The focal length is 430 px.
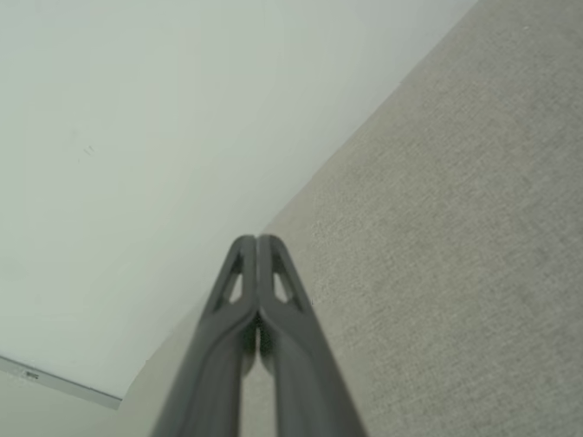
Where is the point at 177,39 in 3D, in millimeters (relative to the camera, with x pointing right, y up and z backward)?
(-154, 242, -561)

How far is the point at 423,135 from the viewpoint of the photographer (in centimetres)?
33.0

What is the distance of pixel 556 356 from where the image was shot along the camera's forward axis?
0.576 feet

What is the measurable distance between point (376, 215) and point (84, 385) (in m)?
1.067

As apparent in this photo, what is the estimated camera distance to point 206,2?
535mm

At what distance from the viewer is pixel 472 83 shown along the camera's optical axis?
0.311 metres

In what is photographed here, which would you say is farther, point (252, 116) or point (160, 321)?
point (160, 321)

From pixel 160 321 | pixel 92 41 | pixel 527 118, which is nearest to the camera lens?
pixel 527 118

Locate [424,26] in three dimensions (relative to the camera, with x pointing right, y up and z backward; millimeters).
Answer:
(169, 245, -555)

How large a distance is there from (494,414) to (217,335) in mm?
160

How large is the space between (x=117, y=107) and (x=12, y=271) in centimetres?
46.8

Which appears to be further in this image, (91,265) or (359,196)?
(91,265)

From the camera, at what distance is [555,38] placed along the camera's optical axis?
0.264 m

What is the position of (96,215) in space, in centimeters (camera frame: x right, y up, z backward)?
(-35.2, 0.5, -73.7)

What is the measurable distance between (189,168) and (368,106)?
0.293 metres

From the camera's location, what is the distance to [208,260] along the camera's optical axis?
2.619ft

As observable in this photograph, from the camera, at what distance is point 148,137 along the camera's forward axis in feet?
2.119

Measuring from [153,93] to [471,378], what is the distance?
0.558 m

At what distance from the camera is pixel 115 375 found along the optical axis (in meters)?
1.042

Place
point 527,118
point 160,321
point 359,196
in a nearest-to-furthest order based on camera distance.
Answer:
point 527,118 → point 359,196 → point 160,321

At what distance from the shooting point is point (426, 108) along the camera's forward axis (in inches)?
13.63

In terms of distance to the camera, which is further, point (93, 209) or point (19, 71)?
point (93, 209)

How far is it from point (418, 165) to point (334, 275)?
0.102m
